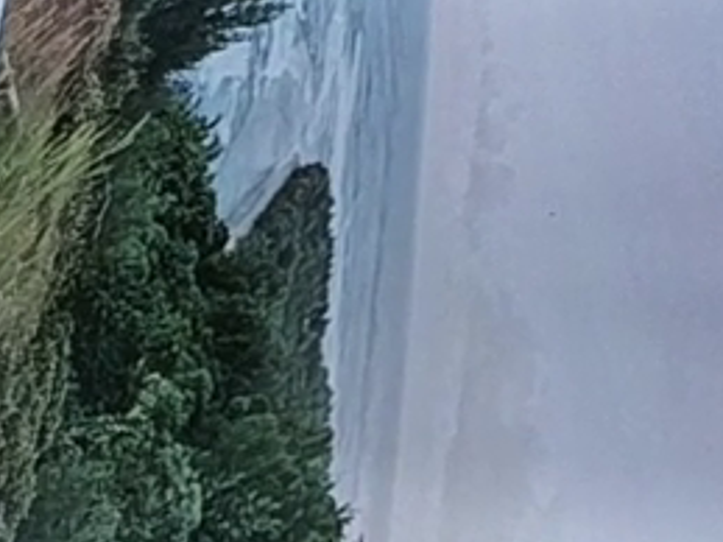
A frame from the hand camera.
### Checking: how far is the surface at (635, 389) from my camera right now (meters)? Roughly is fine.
Approx. 0.18 m.

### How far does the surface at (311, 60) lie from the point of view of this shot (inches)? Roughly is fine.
Approx. 9 in.

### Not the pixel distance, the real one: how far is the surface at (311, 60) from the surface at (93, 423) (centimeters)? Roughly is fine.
Approx. 10 cm.

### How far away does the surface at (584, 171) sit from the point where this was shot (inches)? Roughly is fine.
Approx. 8 in.

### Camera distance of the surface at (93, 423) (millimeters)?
Approx. 224 mm.

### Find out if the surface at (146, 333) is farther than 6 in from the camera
Yes.

